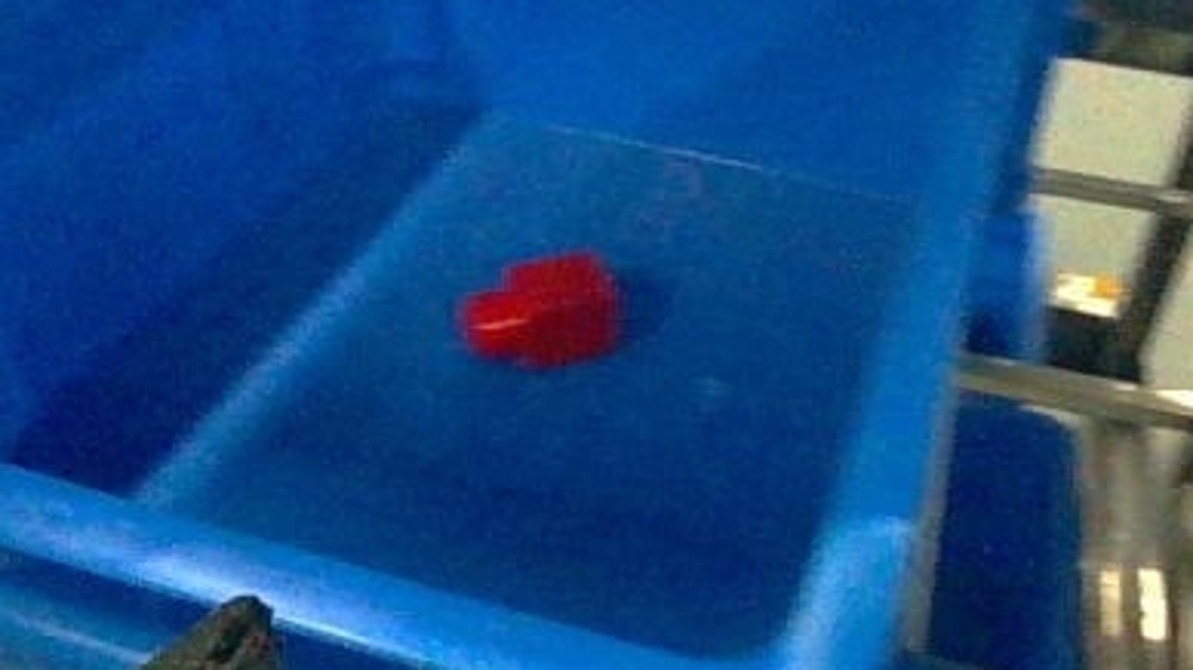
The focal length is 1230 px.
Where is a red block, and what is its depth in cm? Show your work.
Position in the image: (536, 305)
Opposite edges: (462, 330), (619, 299)
Span in the image = sqrt((619 - 462)^2 + (330 - 299)^2) = 160 px
Real span ≈ 6.4 cm
Distance = focal length * real span / span in the image = 1230 * 6.4 / 160 = 49.2 cm
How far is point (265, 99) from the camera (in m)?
0.545
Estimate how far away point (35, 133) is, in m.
0.413
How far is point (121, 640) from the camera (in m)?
0.208
